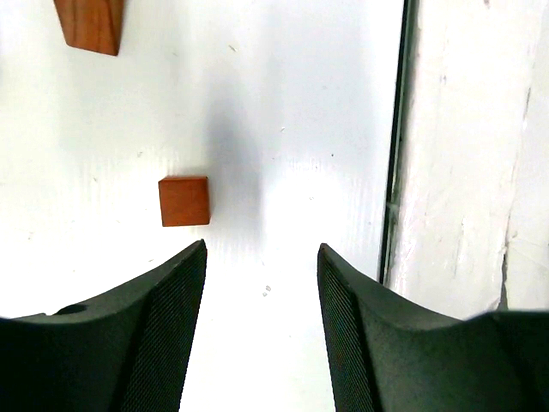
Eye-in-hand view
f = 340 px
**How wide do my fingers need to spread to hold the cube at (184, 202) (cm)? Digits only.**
3.1

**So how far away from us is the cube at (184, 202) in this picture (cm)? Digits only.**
21.0

